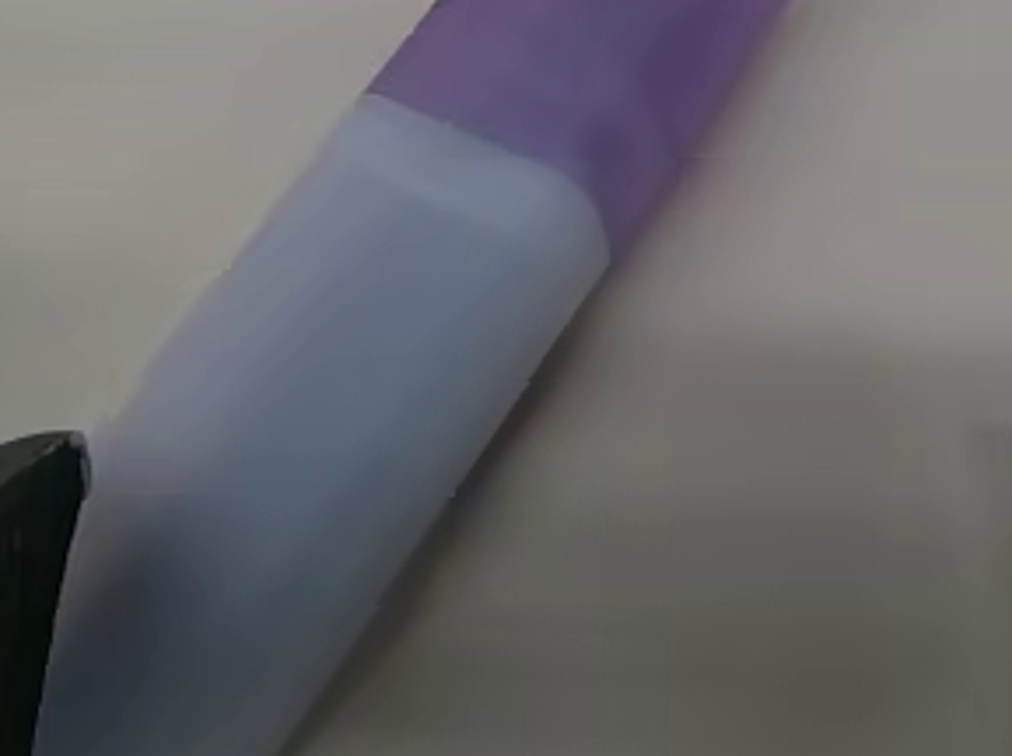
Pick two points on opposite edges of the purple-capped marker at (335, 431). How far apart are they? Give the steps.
Actual size ~ 2.7 cm
Opposite edges: (180, 325), (446, 507)
Size in the image = sqrt((446 - 180)**2 + (507 - 325)**2) = 322 px
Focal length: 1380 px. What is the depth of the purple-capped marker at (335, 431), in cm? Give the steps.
Distance = focal length * actual size / size in the image = 1380 * 2.7 / 322 = 11.6 cm
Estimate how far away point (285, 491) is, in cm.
10.5
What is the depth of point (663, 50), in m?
0.12
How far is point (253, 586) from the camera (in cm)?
10.3
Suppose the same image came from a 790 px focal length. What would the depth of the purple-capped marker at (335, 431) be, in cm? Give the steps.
Distance = focal length * actual size / size in the image = 790 * 2.7 / 322 = 6.6 cm
